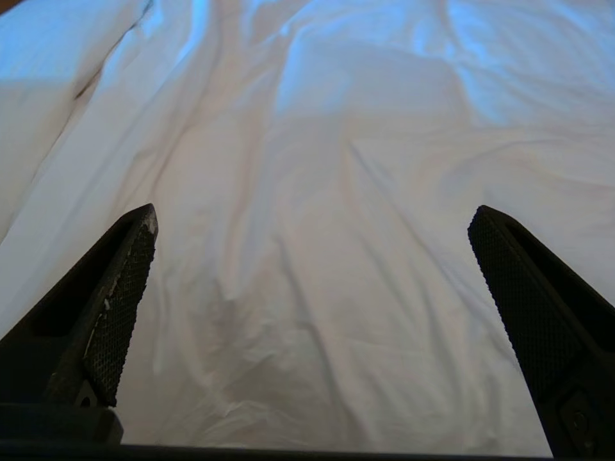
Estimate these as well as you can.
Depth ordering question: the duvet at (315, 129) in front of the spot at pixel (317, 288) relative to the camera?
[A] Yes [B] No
[B] No
